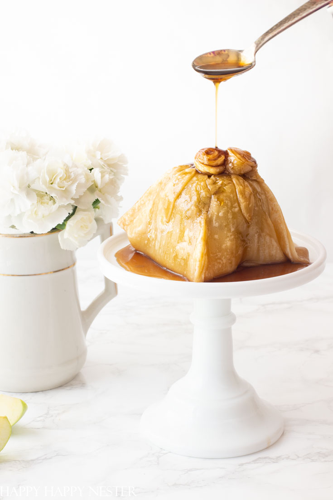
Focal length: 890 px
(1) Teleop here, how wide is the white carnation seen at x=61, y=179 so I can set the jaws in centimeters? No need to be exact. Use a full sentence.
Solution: To grasp the white carnation seen at x=61, y=179, the gripper must open about 5 centimetres.
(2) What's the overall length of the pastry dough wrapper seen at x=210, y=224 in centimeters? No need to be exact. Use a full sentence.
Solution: End to end, the pastry dough wrapper seen at x=210, y=224 spans about 14 centimetres.
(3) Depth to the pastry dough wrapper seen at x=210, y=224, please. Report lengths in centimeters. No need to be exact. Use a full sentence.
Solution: The estimated depth of the pastry dough wrapper seen at x=210, y=224 from the camera is 64 centimetres.
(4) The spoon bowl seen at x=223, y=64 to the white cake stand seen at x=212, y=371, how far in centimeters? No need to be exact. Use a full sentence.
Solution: The Euclidean distance from the spoon bowl seen at x=223, y=64 to the white cake stand seen at x=212, y=371 measures 24 centimetres.
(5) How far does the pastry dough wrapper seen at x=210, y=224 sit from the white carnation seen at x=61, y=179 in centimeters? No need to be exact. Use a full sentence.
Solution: Going straight from the white carnation seen at x=61, y=179 to the pastry dough wrapper seen at x=210, y=224 covers 14 centimetres.
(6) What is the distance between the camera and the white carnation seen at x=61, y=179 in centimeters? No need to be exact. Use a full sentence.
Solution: From where the picture was taken, the white carnation seen at x=61, y=179 is about 71 centimetres away.
